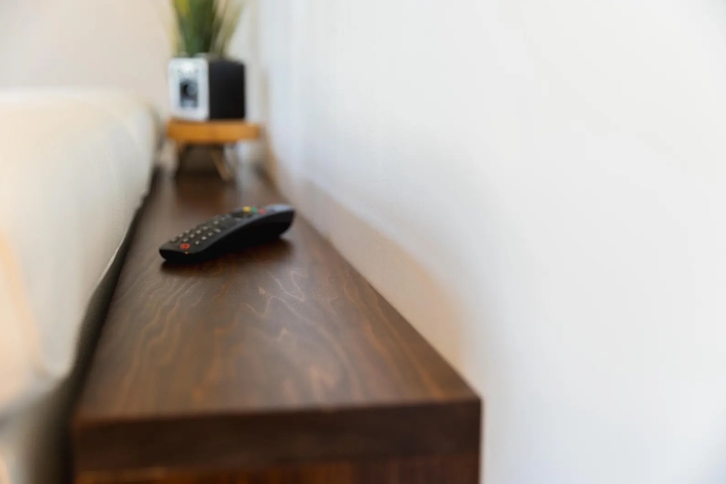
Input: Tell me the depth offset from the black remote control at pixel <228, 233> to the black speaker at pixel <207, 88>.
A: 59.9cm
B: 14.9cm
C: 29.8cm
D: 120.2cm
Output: A
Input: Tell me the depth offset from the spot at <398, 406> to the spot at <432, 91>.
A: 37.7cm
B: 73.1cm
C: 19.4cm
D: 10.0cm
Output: C
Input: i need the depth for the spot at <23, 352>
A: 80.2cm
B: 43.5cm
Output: A
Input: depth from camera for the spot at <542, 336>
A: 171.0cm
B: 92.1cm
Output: B
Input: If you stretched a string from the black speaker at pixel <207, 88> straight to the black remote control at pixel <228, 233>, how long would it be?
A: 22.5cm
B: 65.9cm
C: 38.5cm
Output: B
